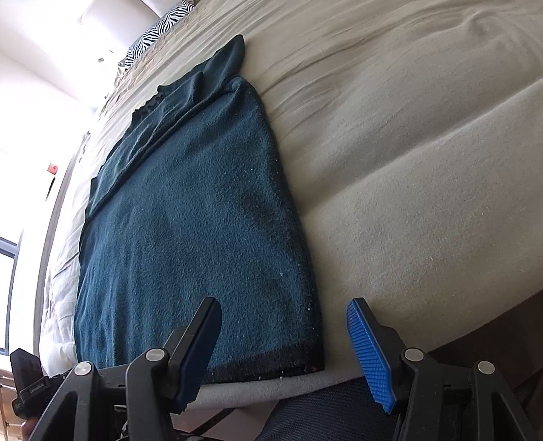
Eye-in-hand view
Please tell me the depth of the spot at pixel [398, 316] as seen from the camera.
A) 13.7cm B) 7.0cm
A) 13.7cm
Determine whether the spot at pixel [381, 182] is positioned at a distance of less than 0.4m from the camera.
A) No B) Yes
B) Yes
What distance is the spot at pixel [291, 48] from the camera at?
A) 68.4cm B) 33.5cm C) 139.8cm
B) 33.5cm
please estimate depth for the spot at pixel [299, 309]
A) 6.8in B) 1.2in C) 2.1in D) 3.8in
A) 6.8in
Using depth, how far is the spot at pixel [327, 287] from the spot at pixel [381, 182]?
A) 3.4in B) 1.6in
A) 3.4in
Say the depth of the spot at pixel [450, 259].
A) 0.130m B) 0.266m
A) 0.130m
